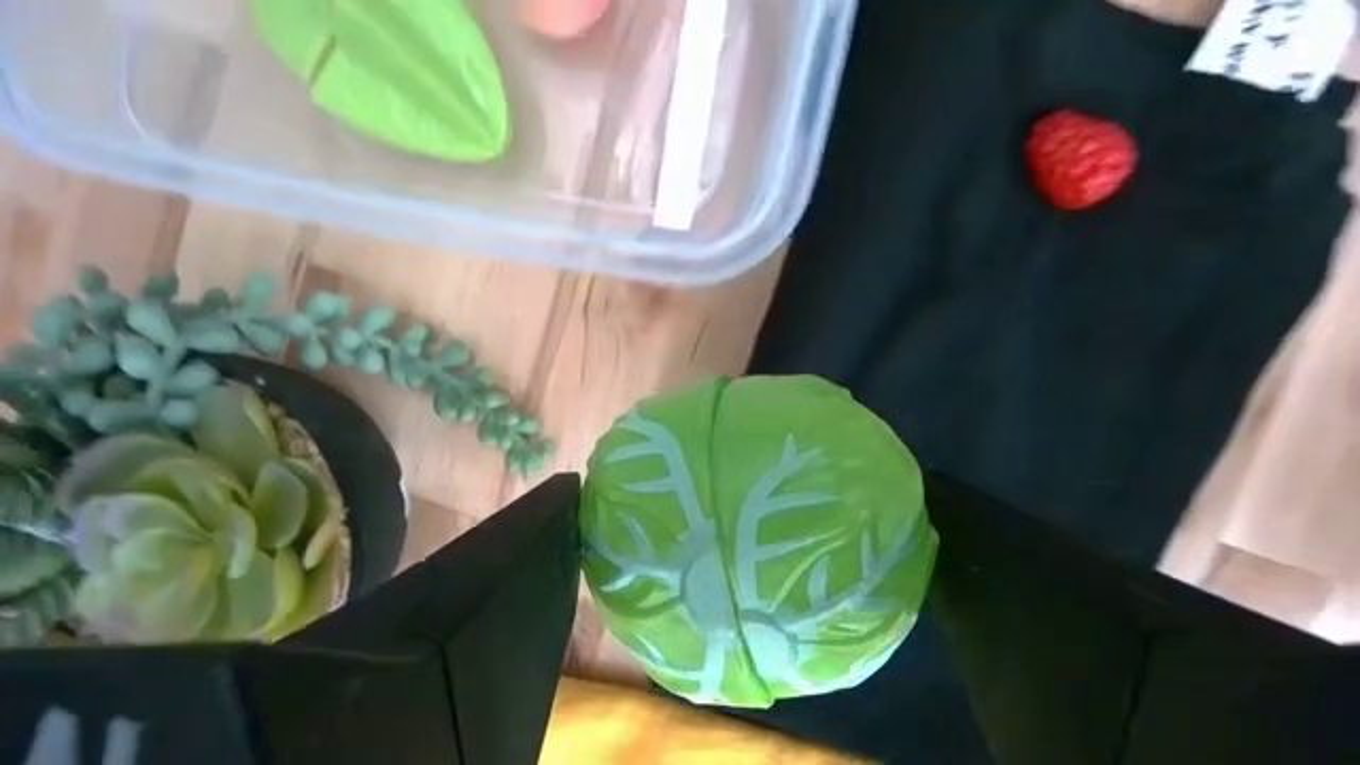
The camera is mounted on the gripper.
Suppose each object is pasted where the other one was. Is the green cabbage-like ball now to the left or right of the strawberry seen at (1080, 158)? right
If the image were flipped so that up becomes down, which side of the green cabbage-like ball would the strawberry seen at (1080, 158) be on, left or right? right
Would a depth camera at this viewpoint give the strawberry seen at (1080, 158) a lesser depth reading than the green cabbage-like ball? no
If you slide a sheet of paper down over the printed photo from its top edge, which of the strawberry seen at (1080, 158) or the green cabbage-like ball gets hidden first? the strawberry
